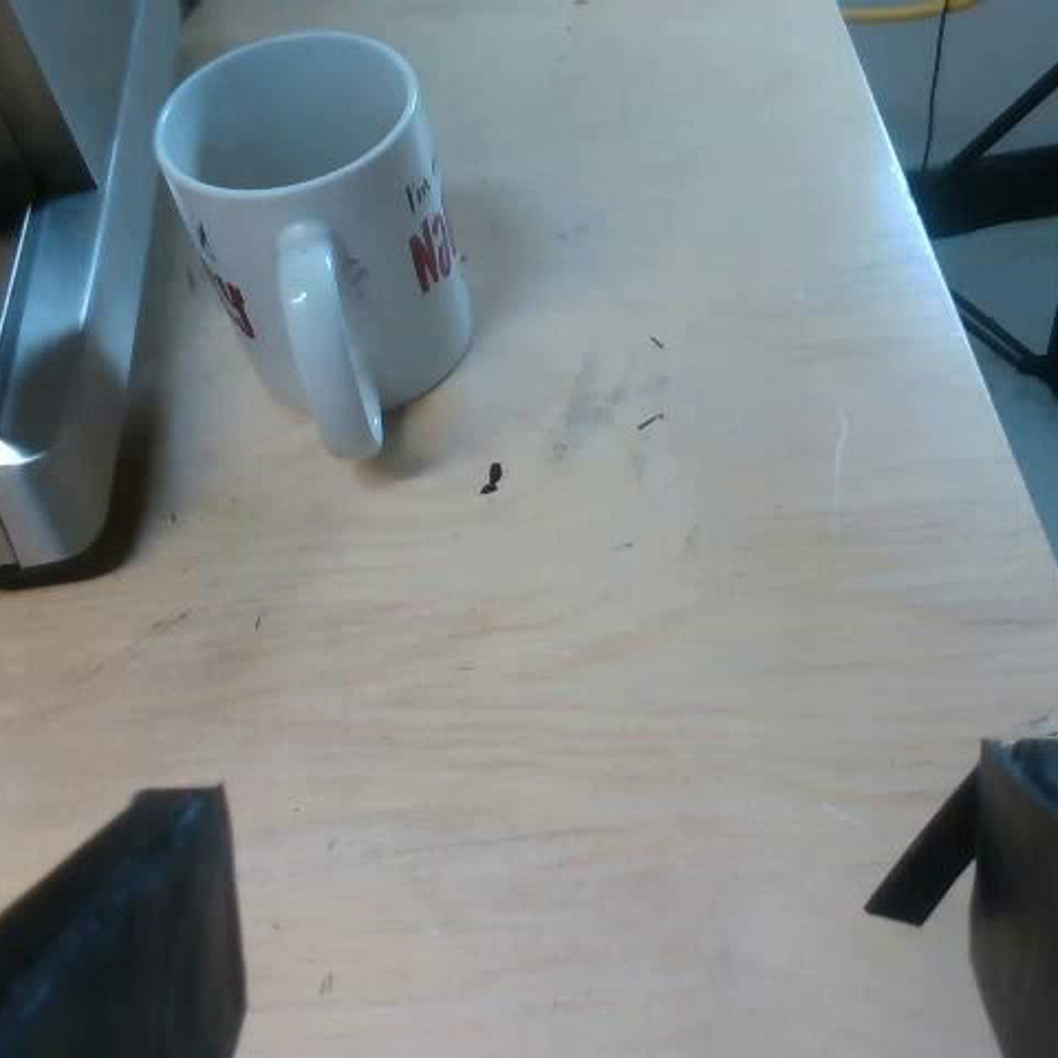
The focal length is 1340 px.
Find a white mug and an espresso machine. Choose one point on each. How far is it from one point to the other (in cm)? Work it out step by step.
White mug: pixel (296, 148), depth ≈ 45.0 cm
Espresso machine: pixel (3, 170), depth ≈ 45.7 cm
Difference across the image ≈ 10.0 cm
Depth difference = 45.7 - 45.0 = 0.7 cm
Total distance = √(difference across the image² + depth difference²) = √(10.0² + 0.7²) = 10.0 cm
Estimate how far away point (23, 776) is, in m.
0.387
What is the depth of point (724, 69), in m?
0.551
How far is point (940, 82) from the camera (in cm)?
133.9
